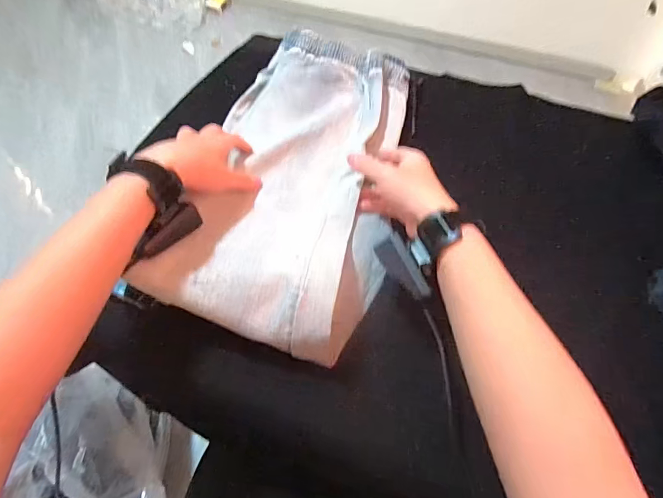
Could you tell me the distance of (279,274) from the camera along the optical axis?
393 mm

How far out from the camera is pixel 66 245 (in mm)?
305

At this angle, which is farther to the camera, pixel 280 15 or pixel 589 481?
pixel 280 15

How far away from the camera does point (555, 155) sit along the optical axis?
2.256 ft

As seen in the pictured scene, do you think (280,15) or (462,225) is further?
(280,15)

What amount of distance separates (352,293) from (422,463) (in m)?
0.17

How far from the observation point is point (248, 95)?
58.6cm

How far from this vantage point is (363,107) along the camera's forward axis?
57.8cm

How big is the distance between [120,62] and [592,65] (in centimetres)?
218.9

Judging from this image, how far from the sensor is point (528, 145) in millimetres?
705

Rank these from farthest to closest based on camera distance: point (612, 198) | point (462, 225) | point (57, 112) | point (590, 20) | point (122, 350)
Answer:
point (590, 20), point (57, 112), point (612, 198), point (122, 350), point (462, 225)

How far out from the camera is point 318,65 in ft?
1.90

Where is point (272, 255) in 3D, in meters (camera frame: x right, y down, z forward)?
(-0.060, 0.006, 0.405)

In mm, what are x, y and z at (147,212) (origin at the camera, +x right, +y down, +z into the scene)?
(-171, -34, 367)

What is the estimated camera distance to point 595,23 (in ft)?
6.03

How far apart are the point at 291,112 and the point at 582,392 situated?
44.2 centimetres

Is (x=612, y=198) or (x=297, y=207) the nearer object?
(x=297, y=207)

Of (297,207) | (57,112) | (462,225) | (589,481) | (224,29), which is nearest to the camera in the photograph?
(589,481)

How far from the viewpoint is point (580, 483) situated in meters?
0.29

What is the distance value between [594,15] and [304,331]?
84.83 inches

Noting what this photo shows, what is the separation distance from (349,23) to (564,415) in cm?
228.0

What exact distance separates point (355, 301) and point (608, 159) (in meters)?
0.47

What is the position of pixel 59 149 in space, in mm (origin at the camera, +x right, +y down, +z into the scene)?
(-1103, -401, 1562)
